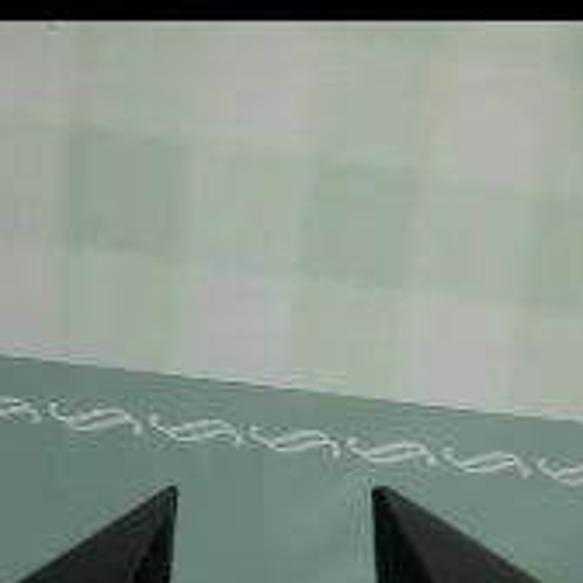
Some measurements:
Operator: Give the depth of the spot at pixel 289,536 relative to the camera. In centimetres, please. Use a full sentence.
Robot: The spot at pixel 289,536 appears at a camera distance of 30.6 cm.
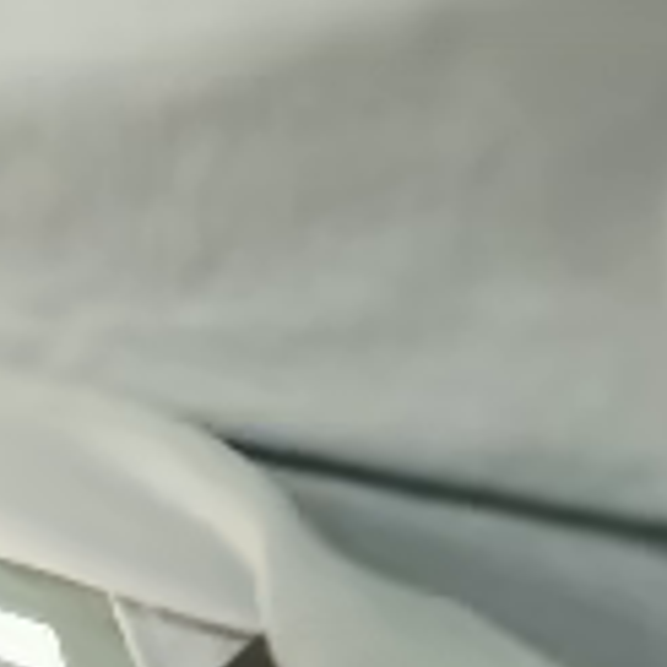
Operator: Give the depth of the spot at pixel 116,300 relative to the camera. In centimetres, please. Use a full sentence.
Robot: The spot at pixel 116,300 appears at a camera distance of 34.5 cm.
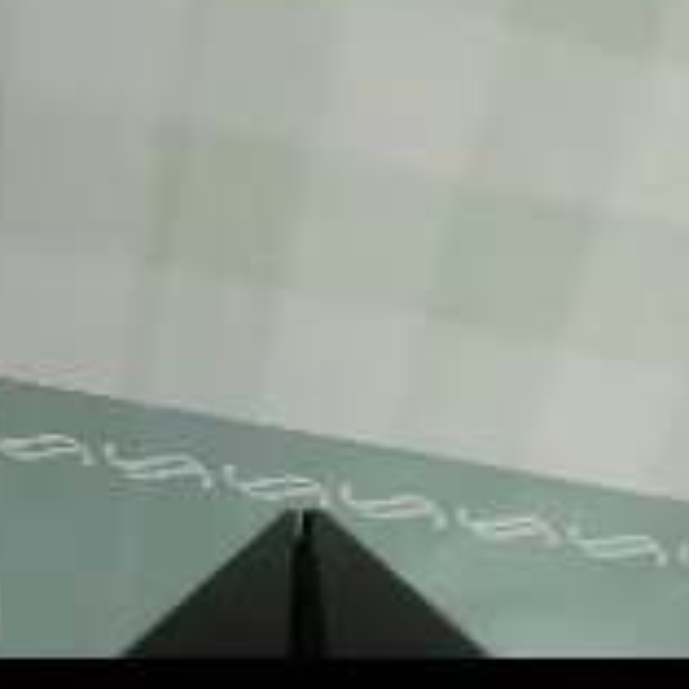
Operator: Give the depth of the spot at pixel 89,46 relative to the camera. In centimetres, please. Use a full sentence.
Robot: The spot at pixel 89,46 appears at a camera distance of 26.6 cm.
